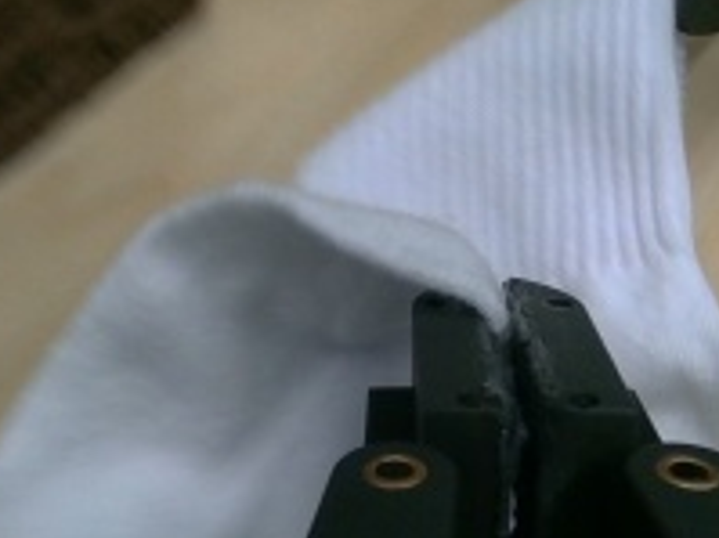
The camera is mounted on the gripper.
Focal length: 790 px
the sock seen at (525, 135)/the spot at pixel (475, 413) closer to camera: the spot at pixel (475, 413)
